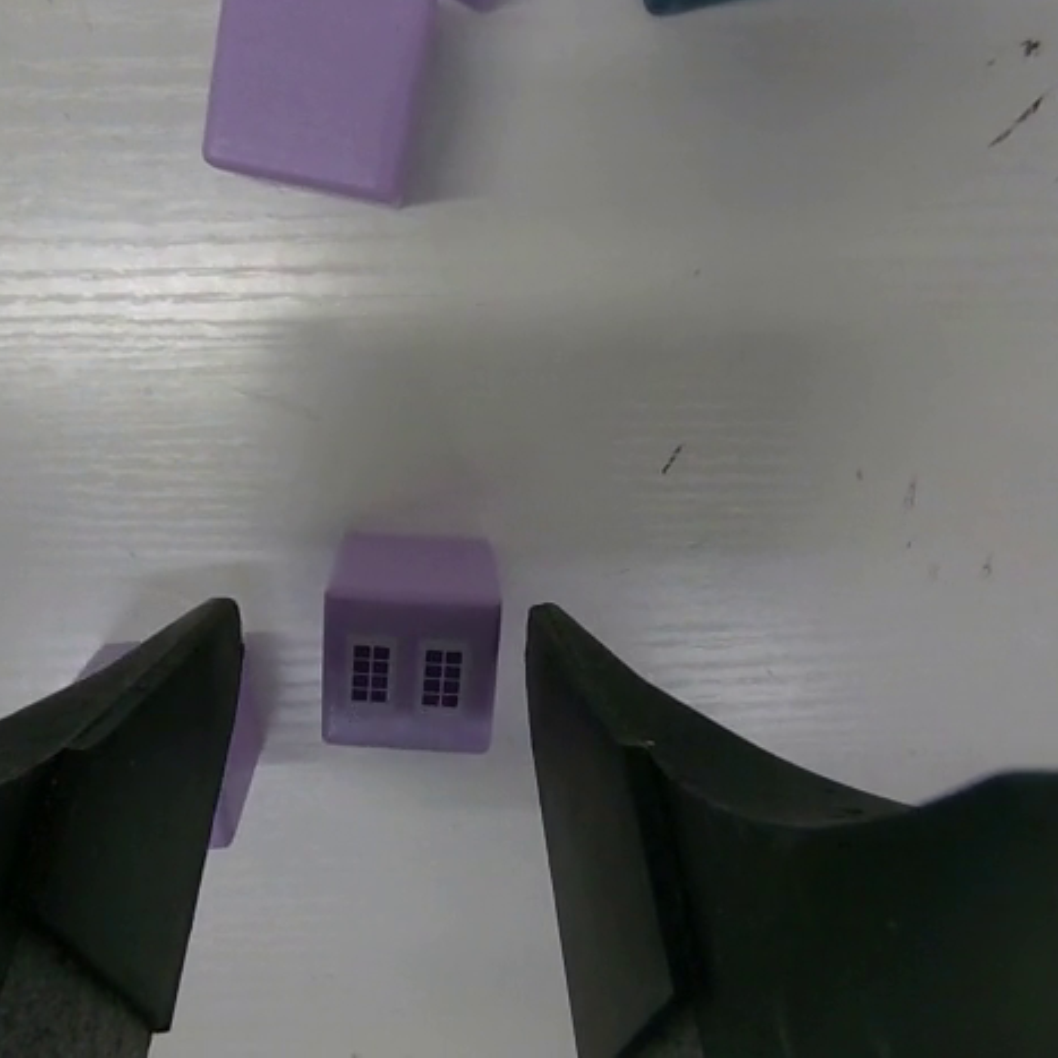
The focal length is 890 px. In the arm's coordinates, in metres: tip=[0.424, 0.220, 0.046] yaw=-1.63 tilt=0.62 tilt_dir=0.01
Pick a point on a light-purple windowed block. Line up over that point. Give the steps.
Light-purple windowed block: at (411, 603)
Spot straight below the gripper: (379, 621)
Error right in the image ≈ 0.006 m
Error up in the image ≈ 0.004 m
Image right, in the arm's axes = (cos(yaw), sin(yaw)) = (cos(-1.63), sin(-1.63)) = (-0.059, -0.998)
Image up, in the arm's axes = (-sin(yaw), cos(yaw)) = (0.998, -0.059)
Move = error right × image right + error up × image up = 0.006 × (-0.059, -0.998) + 0.004 × (0.998, -0.059) = (0.004, -0.006) m
Goal = tip + move = (0.424, 0.220) + (0.004, -0.006) = (0.428, 0.214) m
Length of the move = √(0.004² + (-0.006)²) = 0.007 m
Lined up before the move (within 0.02 m)? 0.007 < 0.02, so yes
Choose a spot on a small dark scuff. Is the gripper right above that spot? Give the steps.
Small dark scuff: at (1041, 100)
Spot straight below the gripper: (379, 621)
Error right in the image ≈ 0.111 m
Error up in the image ≈ 0.086 m
Image right, in the arm's axes = (cos(yaw), sin(yaw)) = (cos(-1.63), sin(-1.63)) = (-0.059, -0.998)
Image up, in the arm's axes = (-sin(yaw), cos(yaw)) = (0.998, -0.059)
Move = error right × image right + error up × image up = 0.111 × (-0.059, -0.998) + 0.086 × (0.998, -0.059) = (0.079, -0.116) m
Goal = tip + move = (0.424, 0.220) + (0.079, -0.116) = (0.503, 0.104) m
Length of the move = √(0.079² + (-0.116)²) = 0.140 m
Lined up (within 0.02 m)? 0.140 ≥ 0.02, so no
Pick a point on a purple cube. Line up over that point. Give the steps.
Purple cube: at (250, 751)
Spot straight below the gripper: (379, 621)
Error right in the image ≈ -0.028 m
Error up in the image ≈ -0.037 m
Image right, in the arm's axes = (cos(yaw), sin(yaw)) = (cos(-1.63), sin(-1.63)) = (-0.059, -0.998)
Image up, in the arm's axes = (-sin(yaw), cos(yaw)) = (0.998, -0.059)
Move = error right × image right + error up × image up = -0.028 × (-0.059, -0.998) + (-0.037) × (0.998, -0.059) = (-0.035, 0.030) m
Goal = tip + move = (0.424, 0.220) + (-0.035, 0.030) = (0.389, 0.250) m
Length of the move = √((-0.035)² + 0.030²) = 0.046 m
Lined up before the move (within 0.02 m)? 0.046 ≥ 0.02, so no
